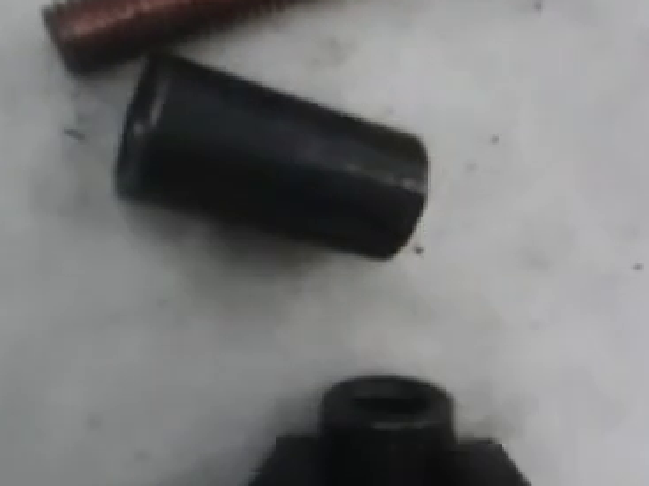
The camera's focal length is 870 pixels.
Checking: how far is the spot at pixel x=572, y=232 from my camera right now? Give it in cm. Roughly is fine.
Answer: 14 centimeters
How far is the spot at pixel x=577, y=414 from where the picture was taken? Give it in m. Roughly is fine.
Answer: 0.14 meters
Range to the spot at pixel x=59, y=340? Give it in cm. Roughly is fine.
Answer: 11 centimeters
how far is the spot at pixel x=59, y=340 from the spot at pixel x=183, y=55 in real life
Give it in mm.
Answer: 40 millimeters
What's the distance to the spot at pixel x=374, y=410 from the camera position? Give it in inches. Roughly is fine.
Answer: 5 inches
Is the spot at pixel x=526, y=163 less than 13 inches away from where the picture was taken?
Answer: yes
